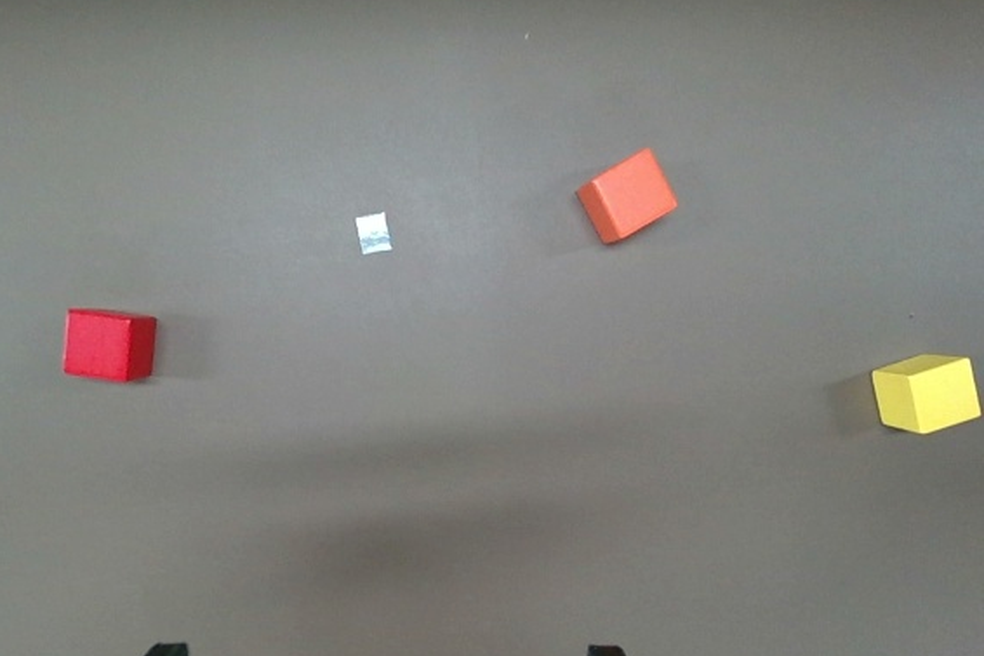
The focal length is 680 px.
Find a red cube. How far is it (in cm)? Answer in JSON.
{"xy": [110, 345], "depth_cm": 51.5}
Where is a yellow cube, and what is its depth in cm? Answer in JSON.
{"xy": [925, 394], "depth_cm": 53.4}
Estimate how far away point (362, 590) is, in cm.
59.6
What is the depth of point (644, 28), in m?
0.534
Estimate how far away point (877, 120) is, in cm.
54.8
